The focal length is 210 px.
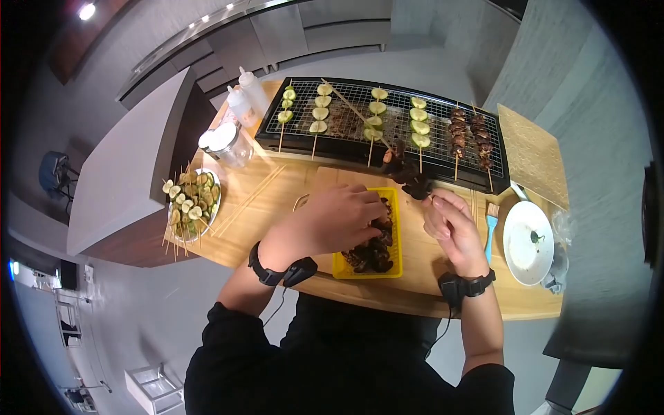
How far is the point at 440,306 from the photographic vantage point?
364mm

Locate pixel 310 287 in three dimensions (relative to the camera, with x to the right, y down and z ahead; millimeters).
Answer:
(-46, 139, 392)

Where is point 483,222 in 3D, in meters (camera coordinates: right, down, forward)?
(0.348, 0.018, 0.405)

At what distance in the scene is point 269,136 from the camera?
0.470 m

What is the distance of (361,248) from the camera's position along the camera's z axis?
0.371 m

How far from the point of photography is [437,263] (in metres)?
0.380

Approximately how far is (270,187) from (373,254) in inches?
11.23

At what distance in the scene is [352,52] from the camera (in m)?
1.721

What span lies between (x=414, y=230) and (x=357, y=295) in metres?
0.173

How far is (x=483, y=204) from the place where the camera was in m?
0.413

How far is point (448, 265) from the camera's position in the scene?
37.6 centimetres

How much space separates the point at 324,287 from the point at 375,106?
405 mm

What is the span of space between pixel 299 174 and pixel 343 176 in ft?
0.347

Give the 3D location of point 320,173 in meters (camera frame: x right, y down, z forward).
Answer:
(-0.029, -0.093, 0.465)

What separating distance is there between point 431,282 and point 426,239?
0.290ft

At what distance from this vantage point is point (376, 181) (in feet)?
1.437

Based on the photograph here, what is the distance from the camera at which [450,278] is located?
32.7 cm
